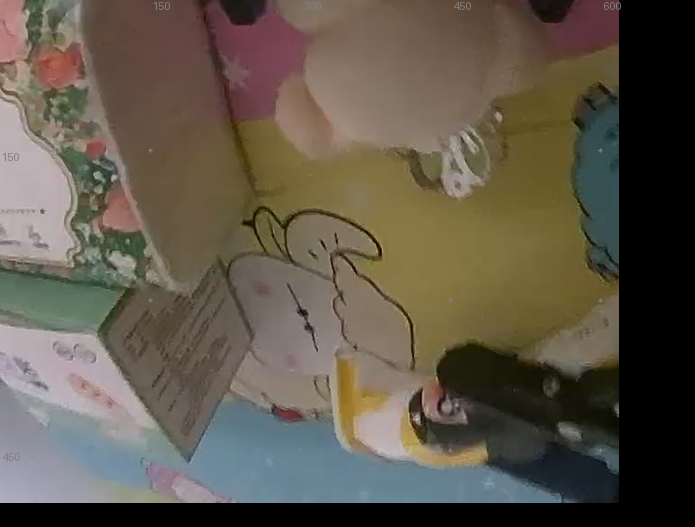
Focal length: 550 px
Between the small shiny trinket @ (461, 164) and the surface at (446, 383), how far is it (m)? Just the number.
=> 0.070
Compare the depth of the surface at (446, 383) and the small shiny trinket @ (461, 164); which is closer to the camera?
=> small shiny trinket @ (461, 164)
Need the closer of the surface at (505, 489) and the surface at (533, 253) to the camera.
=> surface at (533, 253)
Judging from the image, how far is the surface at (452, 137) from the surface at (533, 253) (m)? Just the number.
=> 0.059
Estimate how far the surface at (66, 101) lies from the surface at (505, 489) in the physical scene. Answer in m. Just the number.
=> 0.243
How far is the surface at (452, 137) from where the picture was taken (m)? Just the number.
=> 0.116
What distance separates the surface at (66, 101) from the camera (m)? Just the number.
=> 0.107
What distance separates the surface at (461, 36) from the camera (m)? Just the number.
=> 0.094
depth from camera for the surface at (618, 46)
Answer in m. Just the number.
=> 0.112
